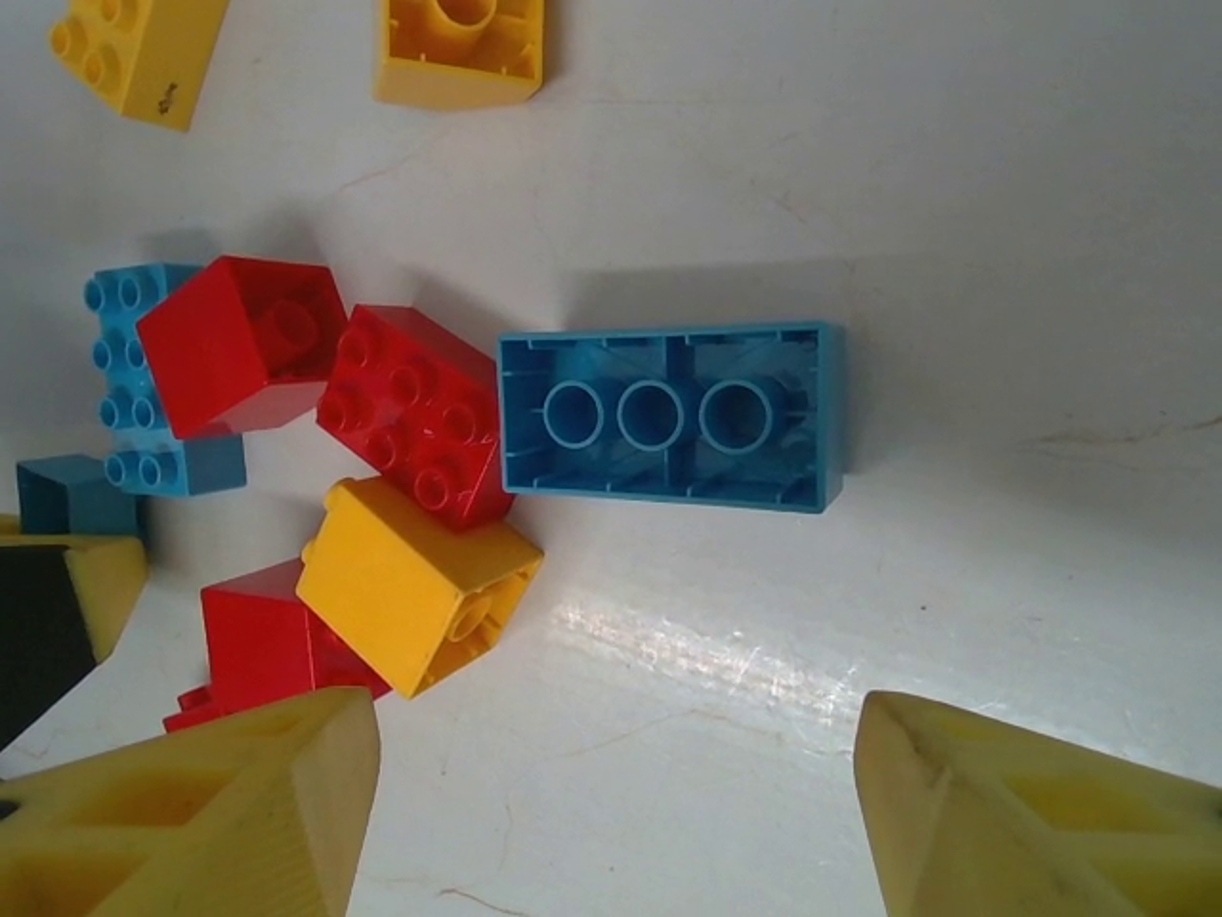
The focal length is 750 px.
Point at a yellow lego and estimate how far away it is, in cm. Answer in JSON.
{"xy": [422, 597], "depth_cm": 15.4}
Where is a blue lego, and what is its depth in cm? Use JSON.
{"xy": [673, 415], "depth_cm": 14.2}
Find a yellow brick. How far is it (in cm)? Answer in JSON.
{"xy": [142, 52], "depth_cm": 19.0}
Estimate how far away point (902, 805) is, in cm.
8.1
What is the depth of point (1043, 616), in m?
0.132
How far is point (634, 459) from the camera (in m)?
0.144
